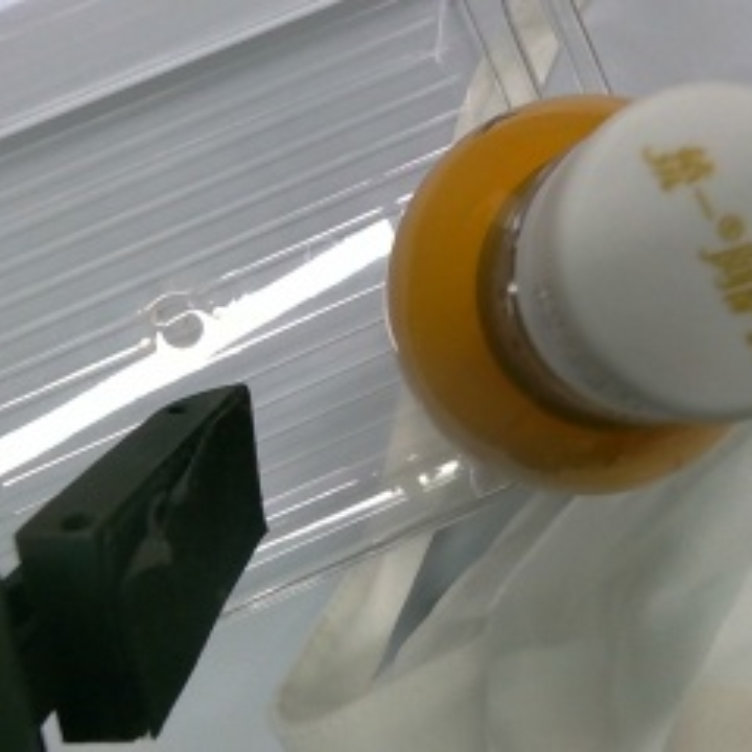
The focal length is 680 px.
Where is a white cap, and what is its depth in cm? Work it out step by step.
Pixel: (697, 255)
Endpoints: (695, 86), (695, 418)
Size in the image = 418 - 86 = 332 px
Real size ≈ 3.6 cm
Distance from the camera = focal length * real size / size in the image = 680 * 3.6 / 332 = 7.4 cm
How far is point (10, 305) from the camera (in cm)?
21.4
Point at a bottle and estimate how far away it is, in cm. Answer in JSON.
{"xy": [637, 255], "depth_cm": 7.2}
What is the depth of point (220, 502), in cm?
8.5
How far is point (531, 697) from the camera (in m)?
0.201
